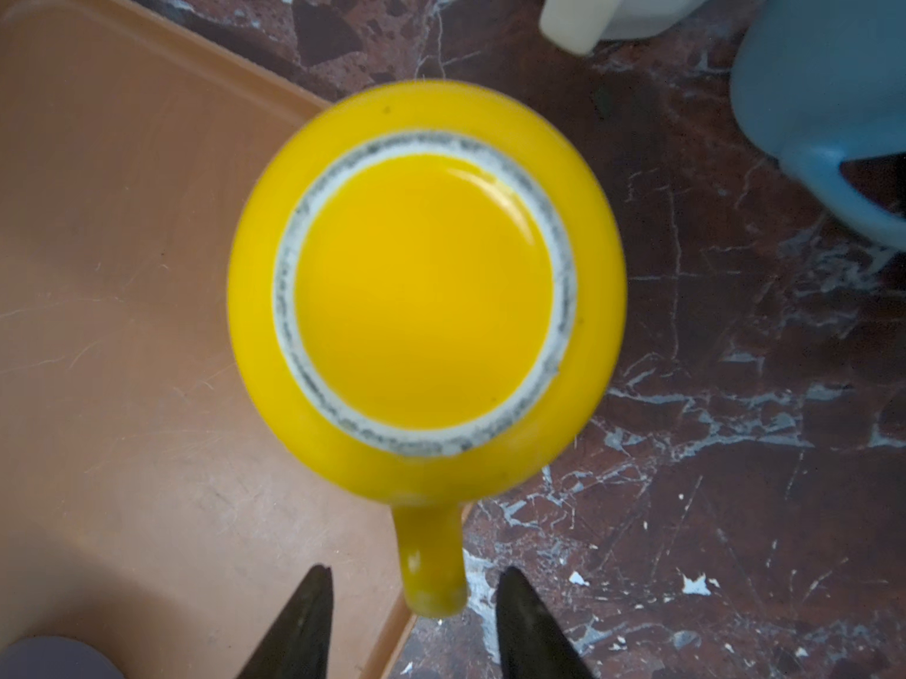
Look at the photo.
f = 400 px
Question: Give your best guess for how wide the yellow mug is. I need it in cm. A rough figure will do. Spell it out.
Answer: Seven centimetres

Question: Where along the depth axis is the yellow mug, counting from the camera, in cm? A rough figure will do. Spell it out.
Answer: Seven centimetres

